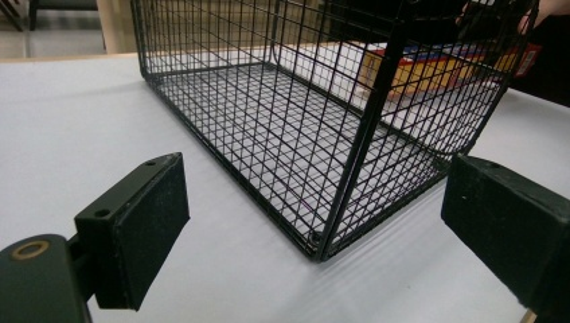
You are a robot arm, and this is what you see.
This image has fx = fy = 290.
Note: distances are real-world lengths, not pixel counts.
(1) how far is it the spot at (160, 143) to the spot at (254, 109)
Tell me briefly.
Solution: About 0.118 metres apart.
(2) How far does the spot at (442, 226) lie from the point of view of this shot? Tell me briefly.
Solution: I'd say 0.221 metres.
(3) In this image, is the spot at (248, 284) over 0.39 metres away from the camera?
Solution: No.
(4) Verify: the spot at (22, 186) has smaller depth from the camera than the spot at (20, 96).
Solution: Yes.
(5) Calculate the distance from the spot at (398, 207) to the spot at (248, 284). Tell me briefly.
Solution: About 0.132 metres.
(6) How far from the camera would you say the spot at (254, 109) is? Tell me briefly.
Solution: 0.339 metres or so.
